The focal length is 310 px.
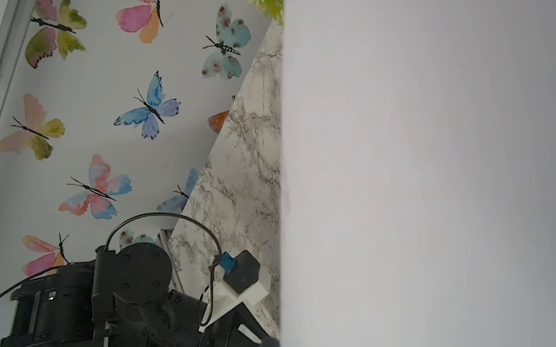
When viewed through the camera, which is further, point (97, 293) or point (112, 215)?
point (112, 215)

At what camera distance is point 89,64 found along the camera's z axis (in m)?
0.60

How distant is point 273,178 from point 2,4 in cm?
52.2

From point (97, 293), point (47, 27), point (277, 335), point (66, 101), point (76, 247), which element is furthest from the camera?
point (76, 247)

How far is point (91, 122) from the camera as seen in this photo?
25.21 inches

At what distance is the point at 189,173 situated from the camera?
2.615ft

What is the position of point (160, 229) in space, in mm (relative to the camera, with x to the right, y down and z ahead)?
(-317, 141, 822)

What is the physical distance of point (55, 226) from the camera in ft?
2.25

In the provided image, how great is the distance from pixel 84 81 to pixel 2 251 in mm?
391

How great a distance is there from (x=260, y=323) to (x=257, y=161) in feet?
0.84

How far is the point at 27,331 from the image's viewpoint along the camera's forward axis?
30.1 centimetres

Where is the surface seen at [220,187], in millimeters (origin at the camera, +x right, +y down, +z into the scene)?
(-121, 28, 646)

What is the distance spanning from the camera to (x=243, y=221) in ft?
1.82

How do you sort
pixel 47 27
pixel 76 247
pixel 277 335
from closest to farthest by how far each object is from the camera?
pixel 277 335, pixel 47 27, pixel 76 247

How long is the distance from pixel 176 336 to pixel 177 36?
549 mm

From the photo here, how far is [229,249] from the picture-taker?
56.5 centimetres

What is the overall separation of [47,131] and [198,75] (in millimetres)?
321

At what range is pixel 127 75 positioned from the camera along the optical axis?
2.086ft

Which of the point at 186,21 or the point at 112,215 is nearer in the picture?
the point at 186,21

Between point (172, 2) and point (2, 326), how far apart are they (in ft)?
1.85

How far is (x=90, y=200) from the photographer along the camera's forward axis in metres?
0.70

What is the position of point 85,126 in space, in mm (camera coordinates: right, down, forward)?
(-403, -91, 638)
